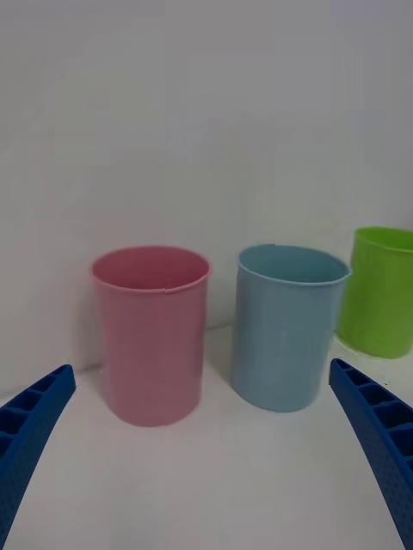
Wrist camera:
I'd like to know which is nearer the camera: the surface at x=151, y=452 or the surface at x=300, y=90.
the surface at x=151, y=452

If I'm looking through this camera, how far away is the surface at x=206, y=13?
48.4 cm

Which object lies further away from the lens, the surface at x=329, y=131 or the surface at x=85, y=416?
the surface at x=329, y=131

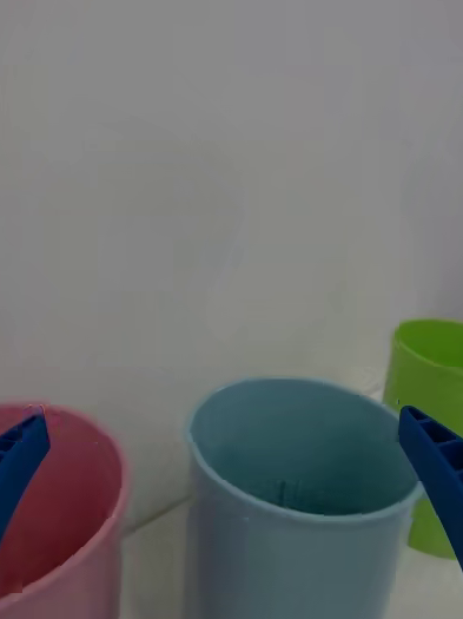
I'd like to know which is nearer the camera: the surface at x=25, y=123 or the surface at x=302, y=184.
the surface at x=25, y=123

If I'm looking through this camera, how far away is the surface at x=78, y=104?
32.7 cm

